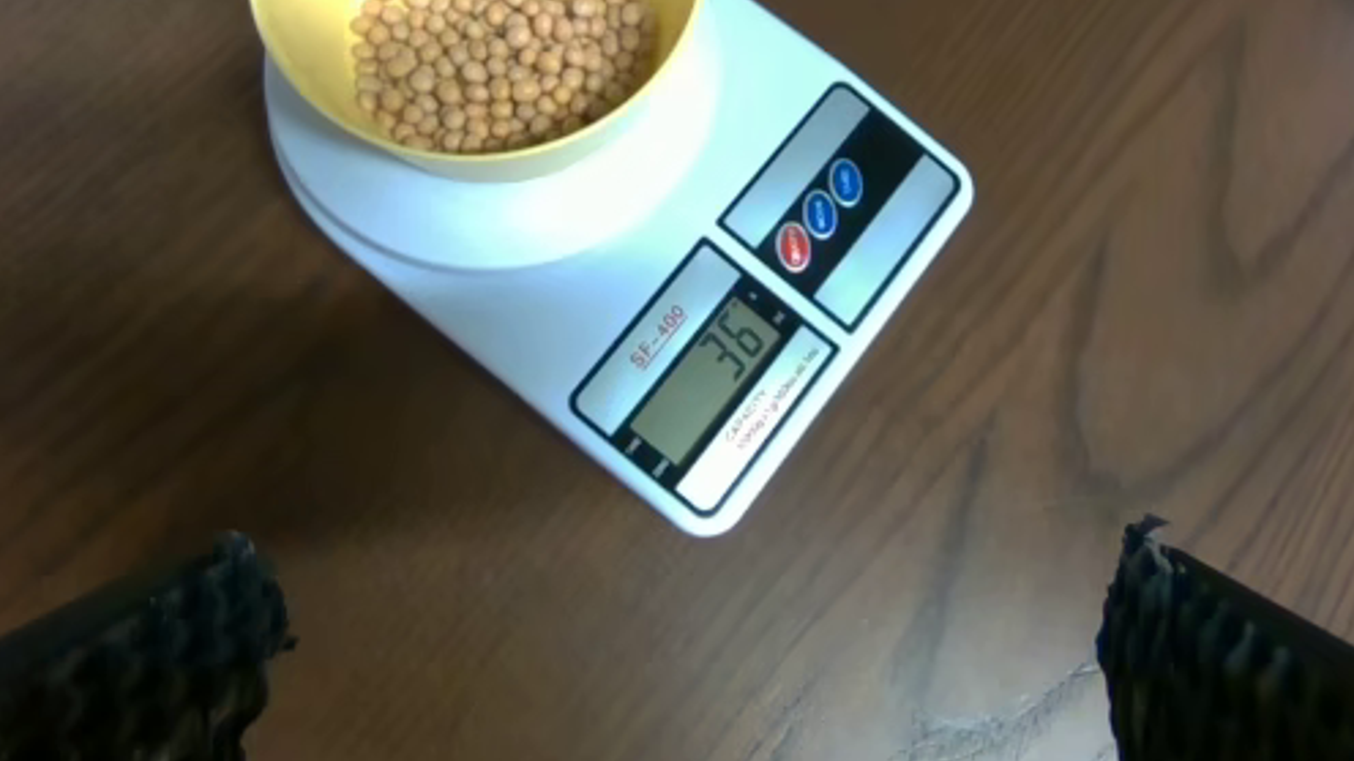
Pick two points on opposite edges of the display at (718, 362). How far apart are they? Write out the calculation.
Real span ≈ 5.2 cm
Endpoints: (652, 447), (757, 314)
Apparent span = √((757 − 652)² + (447 − 314)²) = 169 px
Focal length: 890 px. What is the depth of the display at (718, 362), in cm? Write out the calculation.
Depth = focal length × real span / apparent span = 890 × 5.2 / 169 = 27.4 cm
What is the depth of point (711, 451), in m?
0.265
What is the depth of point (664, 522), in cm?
27.6
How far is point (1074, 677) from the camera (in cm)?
26.9
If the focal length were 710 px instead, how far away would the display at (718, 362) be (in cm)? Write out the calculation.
Depth = focal length × real span / apparent span = 710 × 5.2 / 169 = 21.8 cm
